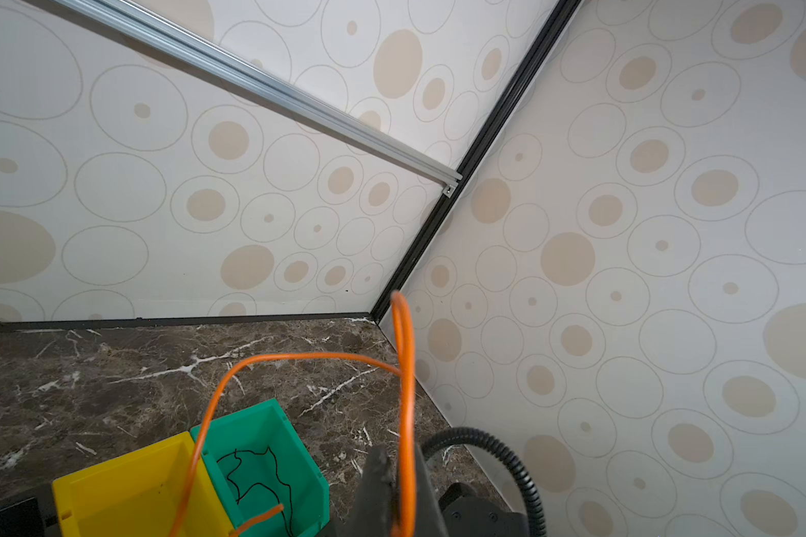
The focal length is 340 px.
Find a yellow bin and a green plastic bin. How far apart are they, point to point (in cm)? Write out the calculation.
Yellow bin: at (114, 499), depth ≈ 37.9 cm
Green plastic bin: at (261, 467), depth ≈ 49.4 cm
Gap in the image plane ≈ 12.1 cm
Depth gap = 49.4 - 37.9 = 11.5 cm
Straight-line distance = sqrt(gap in the image plane^2 + depth gap^2) = sqrt(12.1^2 + 11.5^2) = 16.7 cm
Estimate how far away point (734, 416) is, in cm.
54.6
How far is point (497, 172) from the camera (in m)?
0.834
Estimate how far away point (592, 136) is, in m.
0.704
